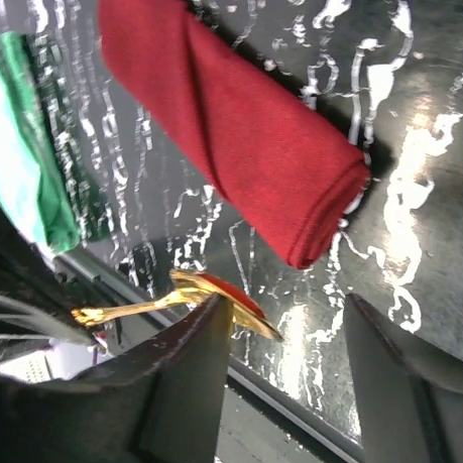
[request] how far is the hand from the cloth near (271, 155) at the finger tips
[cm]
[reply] 12.4 centimetres
